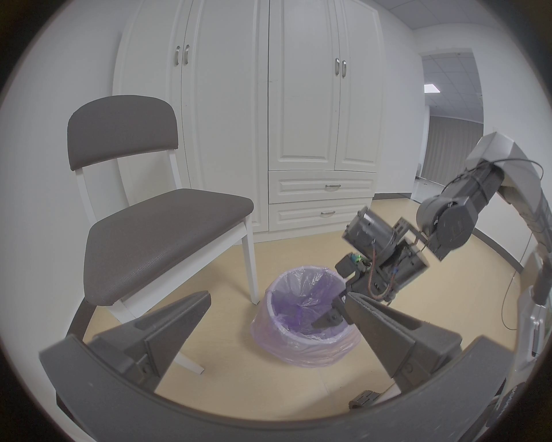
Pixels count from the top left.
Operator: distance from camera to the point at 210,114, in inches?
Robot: Maybe 21.6in.
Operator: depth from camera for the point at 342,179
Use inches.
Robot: Close to 33.9in.
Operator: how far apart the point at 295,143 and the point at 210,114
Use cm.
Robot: About 43.5cm.
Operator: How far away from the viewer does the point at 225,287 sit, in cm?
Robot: The camera is 63.3cm from the point at 225,287.
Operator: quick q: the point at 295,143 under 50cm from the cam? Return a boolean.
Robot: false
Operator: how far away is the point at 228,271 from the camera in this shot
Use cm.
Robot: Somewhere near 72.3cm.
